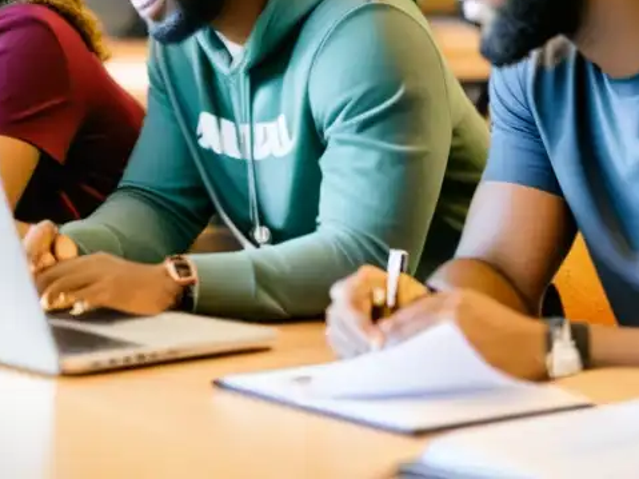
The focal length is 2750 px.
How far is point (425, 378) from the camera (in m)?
1.804
